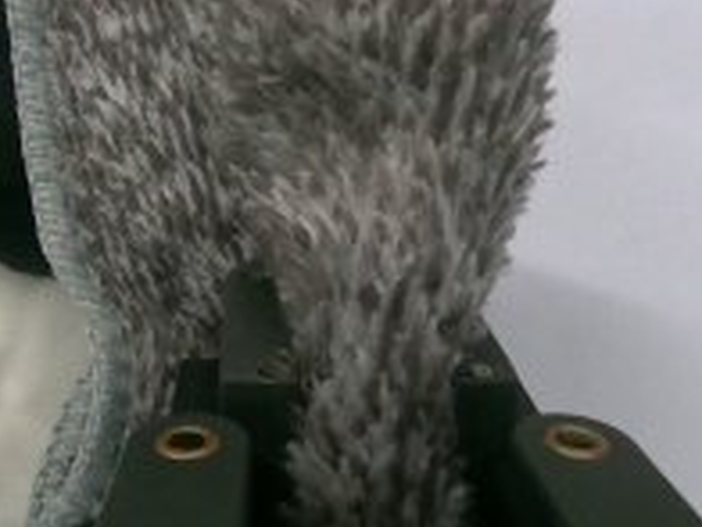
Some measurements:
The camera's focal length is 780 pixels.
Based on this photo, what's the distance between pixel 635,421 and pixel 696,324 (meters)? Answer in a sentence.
Between pixel 635,421 and pixel 696,324, the distance is 0.027m.
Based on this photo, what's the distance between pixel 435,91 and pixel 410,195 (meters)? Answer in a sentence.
Between pixel 435,91 and pixel 410,195, the distance is 0.012m.
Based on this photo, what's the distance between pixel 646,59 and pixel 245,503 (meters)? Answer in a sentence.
Between pixel 646,59 and pixel 245,503, the distance is 0.186m.
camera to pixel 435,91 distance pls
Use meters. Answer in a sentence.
The range from the camera to pixel 435,91 is 0.084m.
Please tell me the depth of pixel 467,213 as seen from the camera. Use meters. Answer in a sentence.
The distance between the lens and pixel 467,213 is 0.083m.
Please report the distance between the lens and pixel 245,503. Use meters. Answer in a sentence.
Pixel 245,503 appears at a camera distance of 0.064m.
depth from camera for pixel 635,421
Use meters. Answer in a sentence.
Pixel 635,421 is at a depth of 0.186m.
